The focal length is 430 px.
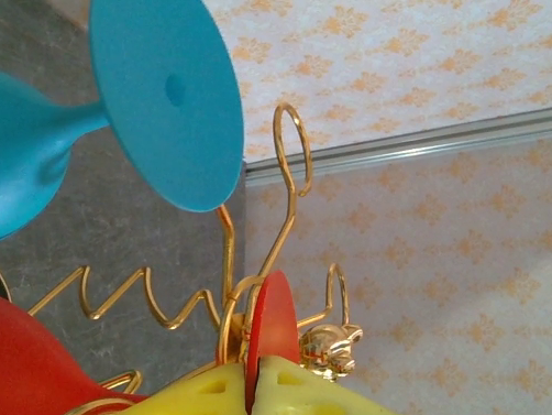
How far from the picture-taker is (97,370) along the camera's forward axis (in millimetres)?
465

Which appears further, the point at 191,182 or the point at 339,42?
the point at 339,42

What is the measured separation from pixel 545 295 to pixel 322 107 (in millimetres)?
464

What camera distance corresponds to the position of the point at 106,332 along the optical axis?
48.4 cm

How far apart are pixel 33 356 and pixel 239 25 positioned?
0.480 m

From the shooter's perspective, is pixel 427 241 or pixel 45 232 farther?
pixel 427 241

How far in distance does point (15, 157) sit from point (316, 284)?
73.6 centimetres

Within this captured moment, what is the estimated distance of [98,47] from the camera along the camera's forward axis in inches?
3.84

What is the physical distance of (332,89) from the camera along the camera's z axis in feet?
2.206

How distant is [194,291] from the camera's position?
2.183ft

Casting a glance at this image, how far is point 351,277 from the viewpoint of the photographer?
81.9 centimetres

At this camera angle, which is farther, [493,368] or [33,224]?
[493,368]

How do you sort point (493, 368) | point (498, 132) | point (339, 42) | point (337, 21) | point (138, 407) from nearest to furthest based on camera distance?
point (138, 407), point (337, 21), point (339, 42), point (493, 368), point (498, 132)

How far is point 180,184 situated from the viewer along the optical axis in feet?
0.397

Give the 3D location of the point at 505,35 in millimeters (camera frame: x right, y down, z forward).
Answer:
(288, -215, 563)

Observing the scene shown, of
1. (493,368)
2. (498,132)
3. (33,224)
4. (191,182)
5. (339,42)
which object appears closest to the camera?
(191,182)

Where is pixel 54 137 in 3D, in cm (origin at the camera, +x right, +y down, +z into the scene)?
(-7.6, -2.4, 14.5)

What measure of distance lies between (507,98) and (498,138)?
86mm

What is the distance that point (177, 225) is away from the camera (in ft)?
2.117

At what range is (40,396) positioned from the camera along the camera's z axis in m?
0.126

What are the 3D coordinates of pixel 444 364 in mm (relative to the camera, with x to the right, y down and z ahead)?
(280, 262, 725)

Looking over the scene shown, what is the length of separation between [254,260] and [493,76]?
0.527 metres

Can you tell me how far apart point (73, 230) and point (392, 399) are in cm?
59.0
